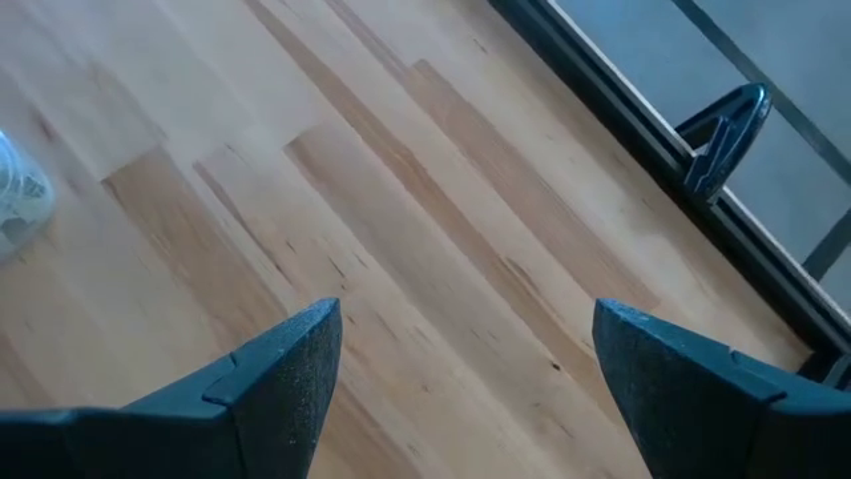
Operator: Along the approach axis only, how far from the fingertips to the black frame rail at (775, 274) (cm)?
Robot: Close to 16.2 centimetres.
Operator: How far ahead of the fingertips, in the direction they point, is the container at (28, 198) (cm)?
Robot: The container at (28, 198): 10.7 centimetres.
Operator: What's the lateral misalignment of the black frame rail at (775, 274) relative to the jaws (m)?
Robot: From here, 0.215 metres to the right.
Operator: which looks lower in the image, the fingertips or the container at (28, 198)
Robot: The fingertips are lower in the image.
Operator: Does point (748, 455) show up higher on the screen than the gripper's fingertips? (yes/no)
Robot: No.
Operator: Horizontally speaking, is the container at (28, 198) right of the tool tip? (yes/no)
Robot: no
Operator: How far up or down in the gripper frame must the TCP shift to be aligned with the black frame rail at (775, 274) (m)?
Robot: Move 0.065 metres down.
